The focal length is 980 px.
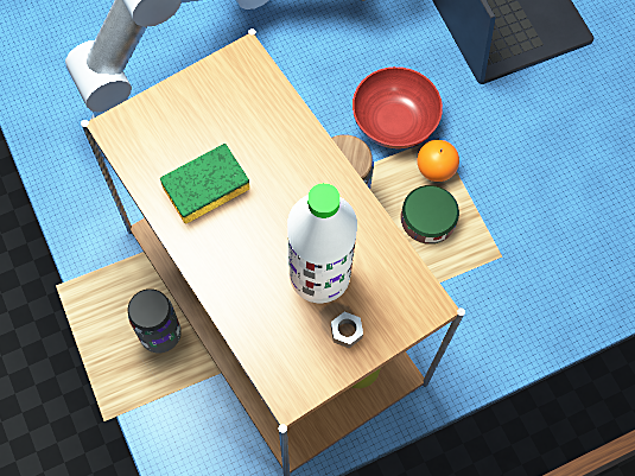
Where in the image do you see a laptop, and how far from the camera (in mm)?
[518,5], 1617 mm

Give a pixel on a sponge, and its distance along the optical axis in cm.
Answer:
[204,183], 110.3 cm

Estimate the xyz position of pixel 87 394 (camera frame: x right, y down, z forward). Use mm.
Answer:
(-532, 362, 2251)

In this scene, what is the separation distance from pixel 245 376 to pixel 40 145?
19.54 inches

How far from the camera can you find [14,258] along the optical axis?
2373mm

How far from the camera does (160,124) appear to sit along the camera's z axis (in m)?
1.158

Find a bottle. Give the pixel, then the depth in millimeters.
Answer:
(321, 243), 934 millimeters

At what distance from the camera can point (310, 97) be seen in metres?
1.561

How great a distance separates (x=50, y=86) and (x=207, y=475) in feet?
2.200

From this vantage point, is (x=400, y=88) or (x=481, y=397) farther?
(x=400, y=88)

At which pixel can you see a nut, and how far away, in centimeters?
[351,321], 105.7 centimeters

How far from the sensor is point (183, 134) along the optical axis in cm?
115.4

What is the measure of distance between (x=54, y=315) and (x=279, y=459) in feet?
3.785

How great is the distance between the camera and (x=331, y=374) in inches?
41.27

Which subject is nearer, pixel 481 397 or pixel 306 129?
pixel 306 129

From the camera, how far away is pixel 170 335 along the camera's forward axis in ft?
4.414

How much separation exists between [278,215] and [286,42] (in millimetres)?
565

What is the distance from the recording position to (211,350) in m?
1.384

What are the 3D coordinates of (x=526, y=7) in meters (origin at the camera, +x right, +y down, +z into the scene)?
(0.345, -0.380, 1.617)

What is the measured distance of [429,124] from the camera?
5.004 ft
